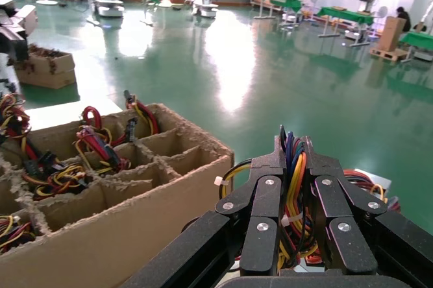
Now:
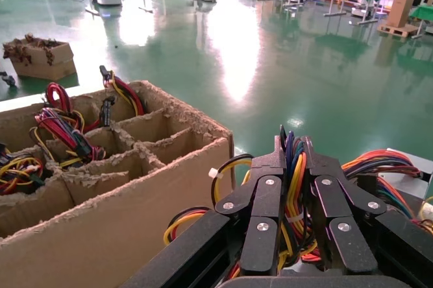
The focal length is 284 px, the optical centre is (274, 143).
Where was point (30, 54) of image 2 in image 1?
[34, 63]
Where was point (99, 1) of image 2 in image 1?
[101, 13]
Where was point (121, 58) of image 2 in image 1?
[120, 69]
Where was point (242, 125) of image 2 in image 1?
[236, 139]
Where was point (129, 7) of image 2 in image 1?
[130, 20]
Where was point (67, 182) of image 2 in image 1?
[104, 186]
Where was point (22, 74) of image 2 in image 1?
[23, 82]
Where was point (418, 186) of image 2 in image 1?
hidden
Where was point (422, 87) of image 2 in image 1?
[409, 109]
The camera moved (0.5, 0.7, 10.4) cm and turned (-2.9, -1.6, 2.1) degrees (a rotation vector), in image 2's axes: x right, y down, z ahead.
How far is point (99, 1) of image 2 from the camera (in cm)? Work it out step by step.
Same point in image 1: (101, 13)
Lens distortion: small
With the camera's turn undone = (101, 13) rotated by (2.9, 1.6, -2.1) degrees = (103, 4)
Parallax in x = 103 - 99 = 4 px, too small to triangulate
Depth: about 502.0 cm
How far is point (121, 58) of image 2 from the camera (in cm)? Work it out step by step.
Same point in image 1: (120, 69)
Lens distortion: small
With the camera's turn undone = (120, 69) rotated by (2.9, 1.6, -2.1) degrees = (125, 60)
Parallax in x = 125 - 121 = 4 px, too small to triangulate
Depth: about 326.4 cm
